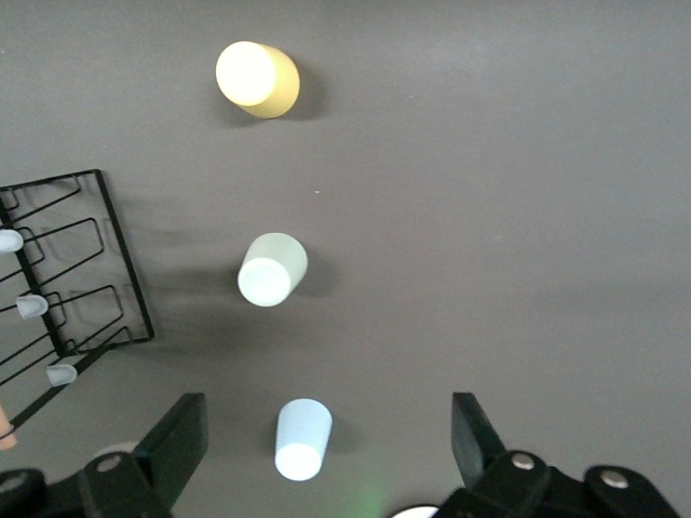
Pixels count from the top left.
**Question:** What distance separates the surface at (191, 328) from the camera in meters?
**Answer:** Approx. 0.559 m.

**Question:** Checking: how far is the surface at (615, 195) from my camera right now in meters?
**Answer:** Approx. 0.509 m.

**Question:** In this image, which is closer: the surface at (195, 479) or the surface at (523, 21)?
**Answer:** The surface at (523, 21).

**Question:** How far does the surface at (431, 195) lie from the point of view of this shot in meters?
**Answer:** Approx. 0.508 m.

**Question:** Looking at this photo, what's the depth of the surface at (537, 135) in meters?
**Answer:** Approx. 0.487 m.

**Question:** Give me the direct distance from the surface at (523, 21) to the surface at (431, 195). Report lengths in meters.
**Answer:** Approx. 0.211 m.

